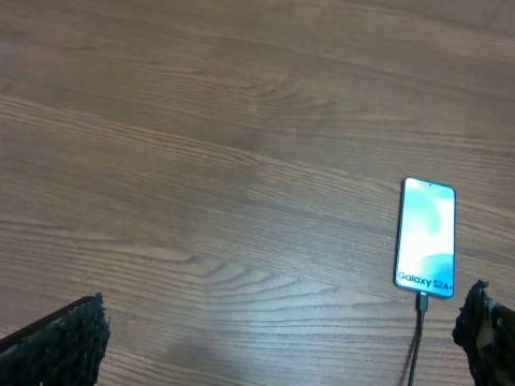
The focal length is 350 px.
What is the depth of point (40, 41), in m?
0.542
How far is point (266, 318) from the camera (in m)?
0.408
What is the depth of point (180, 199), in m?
0.456
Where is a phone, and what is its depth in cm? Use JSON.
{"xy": [426, 237], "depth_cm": 46.2}
